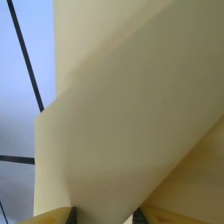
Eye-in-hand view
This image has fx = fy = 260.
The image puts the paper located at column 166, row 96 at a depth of 67 mm.
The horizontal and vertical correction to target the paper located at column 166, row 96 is 15 mm to the right and 49 mm up.
